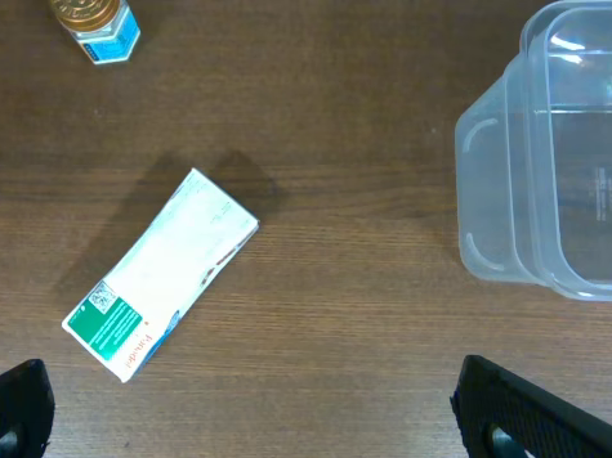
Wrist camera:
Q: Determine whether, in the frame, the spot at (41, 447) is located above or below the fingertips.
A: The spot at (41, 447) appears below the fingertips in the frame.
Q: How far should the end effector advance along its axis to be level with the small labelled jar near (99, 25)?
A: That'd be 20.9 centimetres.
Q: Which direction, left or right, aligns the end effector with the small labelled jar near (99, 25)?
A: Left, no doubt.
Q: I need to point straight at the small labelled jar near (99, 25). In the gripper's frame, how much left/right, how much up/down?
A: It's 9.4 centimetres to the left and 7.5 centimetres up.
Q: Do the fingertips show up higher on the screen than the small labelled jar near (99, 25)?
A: No.
